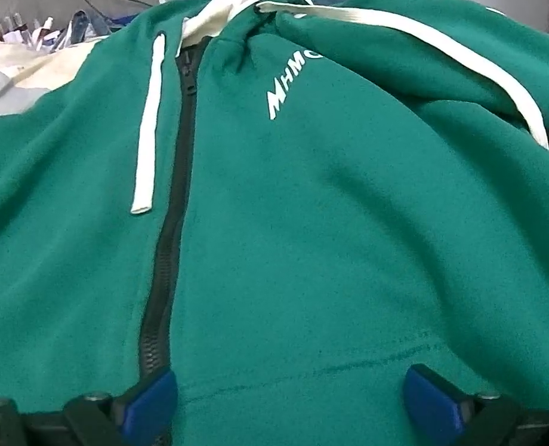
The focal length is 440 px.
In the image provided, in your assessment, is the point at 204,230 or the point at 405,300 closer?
the point at 405,300

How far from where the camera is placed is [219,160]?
1.030 feet

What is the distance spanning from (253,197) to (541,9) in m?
2.058

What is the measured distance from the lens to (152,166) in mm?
321

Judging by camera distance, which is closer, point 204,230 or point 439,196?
point 439,196

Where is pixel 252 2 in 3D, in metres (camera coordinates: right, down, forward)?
(-0.027, -0.254, 0.466)

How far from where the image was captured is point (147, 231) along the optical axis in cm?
26.8

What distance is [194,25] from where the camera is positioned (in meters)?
0.464

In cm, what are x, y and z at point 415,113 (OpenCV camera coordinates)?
(8.6, -6.9, 26.1)

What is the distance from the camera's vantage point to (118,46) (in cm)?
45.8

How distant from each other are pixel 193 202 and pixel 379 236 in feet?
0.400

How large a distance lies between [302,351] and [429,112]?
17.7 cm

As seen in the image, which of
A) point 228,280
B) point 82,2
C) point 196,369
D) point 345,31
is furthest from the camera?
point 82,2

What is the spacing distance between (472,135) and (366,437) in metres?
0.171

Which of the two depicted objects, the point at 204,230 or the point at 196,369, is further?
the point at 204,230

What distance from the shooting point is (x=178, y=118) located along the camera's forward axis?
1.209 feet

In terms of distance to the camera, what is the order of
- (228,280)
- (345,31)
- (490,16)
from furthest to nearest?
(345,31), (490,16), (228,280)

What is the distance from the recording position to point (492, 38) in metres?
0.263

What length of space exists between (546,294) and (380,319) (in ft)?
0.251

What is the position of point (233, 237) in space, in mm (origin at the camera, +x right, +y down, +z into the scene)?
(-23, 8, 243)

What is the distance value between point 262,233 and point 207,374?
0.292 feet

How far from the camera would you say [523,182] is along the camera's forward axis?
7.62 inches

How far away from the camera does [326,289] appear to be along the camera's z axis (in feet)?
0.659
